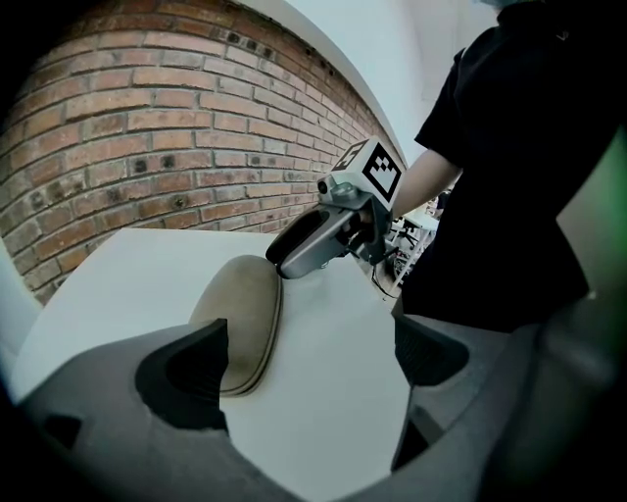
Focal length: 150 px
(1) From where this photo was taken, how far away is pixel <313, 117>, in mm? Use a full sentence.
Solution: The estimated depth of pixel <313, 117> from the camera is 566 millimetres.
(2) For this image, determine the depth of pixel <329, 369>. I need it in mm. Use a full sentence.
Solution: The z-distance from the camera to pixel <329, 369> is 126 millimetres.
(3) How far are pixel <313, 117> and pixel <363, 374> from each other, in mm? Use a full sentence.
Solution: The distance from pixel <313, 117> to pixel <363, 374> is 878 millimetres.
(4) Can you tell me which is farther away, pixel <233, 194> or pixel <363, 374>? Use a full sentence.
Solution: Between pixel <233, 194> and pixel <363, 374>, the greater distance from the camera belongs to pixel <233, 194>.
(5) Pixel <262, 197> closer than pixel <403, 354>?
Solution: No.
